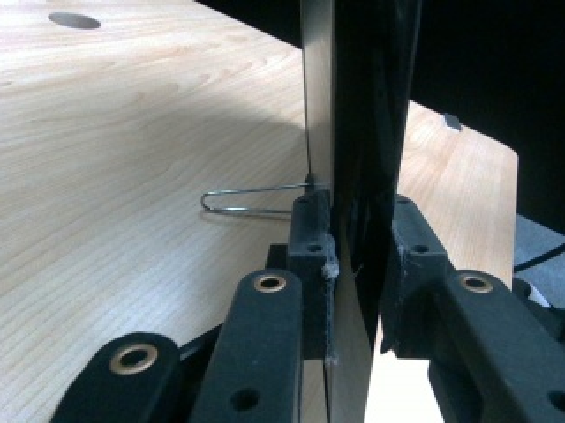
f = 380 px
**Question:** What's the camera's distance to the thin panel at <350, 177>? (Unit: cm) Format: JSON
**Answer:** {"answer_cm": 7.5}

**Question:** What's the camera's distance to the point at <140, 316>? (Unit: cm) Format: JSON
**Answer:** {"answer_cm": 18.9}

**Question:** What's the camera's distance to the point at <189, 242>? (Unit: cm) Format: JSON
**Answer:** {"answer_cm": 23.4}

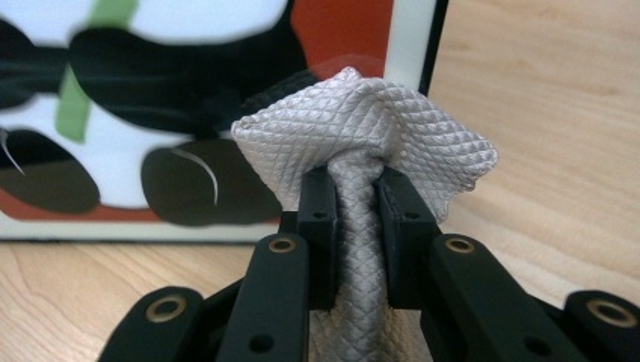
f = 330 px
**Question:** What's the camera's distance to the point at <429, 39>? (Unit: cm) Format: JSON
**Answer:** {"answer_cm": 9.5}

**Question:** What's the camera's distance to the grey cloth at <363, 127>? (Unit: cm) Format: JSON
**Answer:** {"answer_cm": 9.0}

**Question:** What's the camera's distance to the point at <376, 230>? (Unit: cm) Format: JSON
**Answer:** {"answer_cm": 8.8}

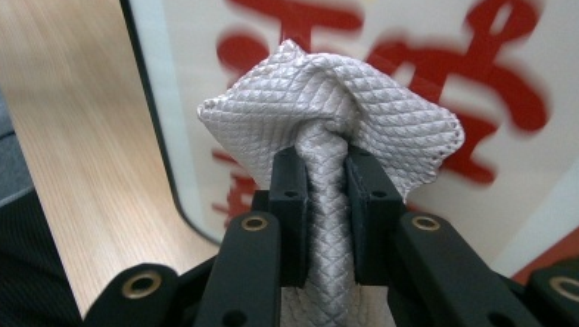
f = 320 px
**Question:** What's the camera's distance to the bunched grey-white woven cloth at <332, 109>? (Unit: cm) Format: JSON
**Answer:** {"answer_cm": 8.9}

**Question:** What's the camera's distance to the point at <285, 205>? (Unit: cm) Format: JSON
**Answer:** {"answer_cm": 7.3}

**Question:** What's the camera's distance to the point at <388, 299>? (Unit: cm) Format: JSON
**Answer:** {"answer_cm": 7.7}

